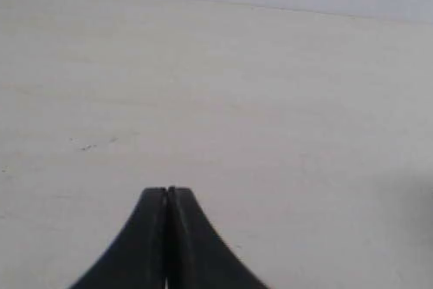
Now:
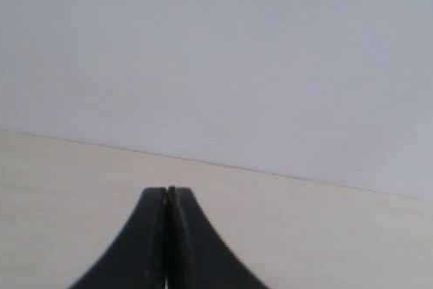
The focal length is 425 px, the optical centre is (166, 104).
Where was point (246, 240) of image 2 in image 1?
[307, 49]
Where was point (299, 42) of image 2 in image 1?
out of view
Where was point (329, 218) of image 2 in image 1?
[393, 38]
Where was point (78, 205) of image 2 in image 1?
[135, 23]
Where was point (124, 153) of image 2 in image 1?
out of view
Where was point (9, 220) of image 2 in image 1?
[71, 29]
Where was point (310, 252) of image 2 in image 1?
[377, 57]
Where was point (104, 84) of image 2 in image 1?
out of view
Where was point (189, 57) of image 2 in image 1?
out of view
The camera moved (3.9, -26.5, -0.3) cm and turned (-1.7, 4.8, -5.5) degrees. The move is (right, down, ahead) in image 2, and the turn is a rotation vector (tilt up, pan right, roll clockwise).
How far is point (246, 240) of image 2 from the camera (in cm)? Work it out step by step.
In image 1: (307, 49)
Lens distortion: small
Without the rotation = (307, 49) rotated by (1.7, -4.8, 5.5) degrees = (274, 49)
Disparity in y = 49 - 240 = -191 px
Pixels from centre = 49 - 104 = -55 px
Depth = (focal length × move down - pixels from centre × move ahead) / disparity = (425 × (-26.5) - (-55) × (-0.3)) / (-191) = (-11262.5 - 16.5) / (-191) = -11279 / (-191) = 59.1 cm
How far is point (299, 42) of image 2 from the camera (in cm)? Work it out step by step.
In image 1: out of view, so can't triangulate
Estimated depth ≈ 53.8 cm
